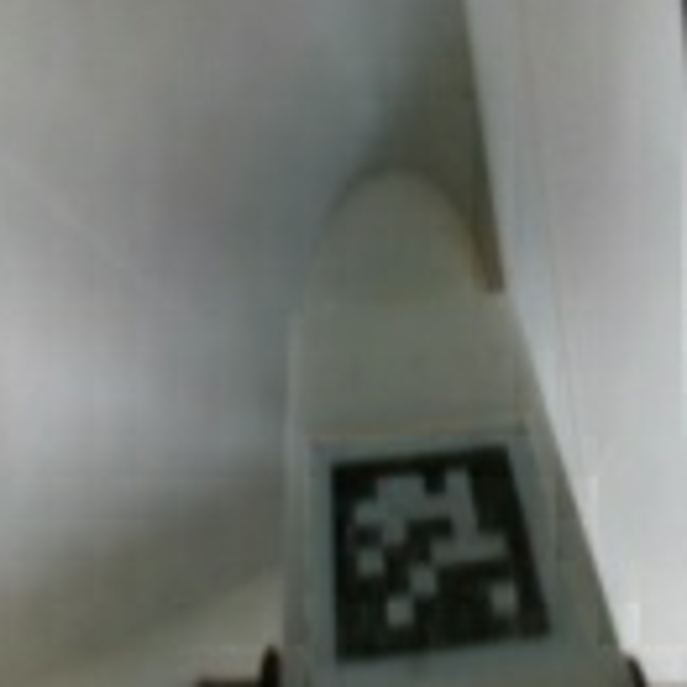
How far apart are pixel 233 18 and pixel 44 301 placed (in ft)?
0.146

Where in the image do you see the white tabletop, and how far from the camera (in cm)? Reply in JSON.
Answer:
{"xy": [117, 196], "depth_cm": 14.4}

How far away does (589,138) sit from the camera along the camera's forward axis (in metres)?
0.111

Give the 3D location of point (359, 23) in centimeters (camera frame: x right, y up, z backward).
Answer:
(0.3, 3.0, -13.5)

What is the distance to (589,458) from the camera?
0.121 m

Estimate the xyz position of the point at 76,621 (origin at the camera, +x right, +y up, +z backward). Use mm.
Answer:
(-50, -29, -162)

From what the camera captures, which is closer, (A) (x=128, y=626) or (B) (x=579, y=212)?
(B) (x=579, y=212)

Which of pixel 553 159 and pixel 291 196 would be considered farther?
pixel 291 196

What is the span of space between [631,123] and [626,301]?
0.58 inches

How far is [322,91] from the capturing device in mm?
138

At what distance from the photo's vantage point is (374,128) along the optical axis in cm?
13.9

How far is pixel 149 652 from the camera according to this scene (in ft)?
0.512

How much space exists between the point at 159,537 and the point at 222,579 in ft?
0.041

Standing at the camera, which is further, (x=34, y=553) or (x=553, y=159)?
(x=34, y=553)

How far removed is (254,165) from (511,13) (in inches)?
2.00

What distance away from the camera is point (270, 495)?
15.4cm

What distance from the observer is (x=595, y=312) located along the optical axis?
0.382 ft

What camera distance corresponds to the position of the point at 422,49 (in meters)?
0.135
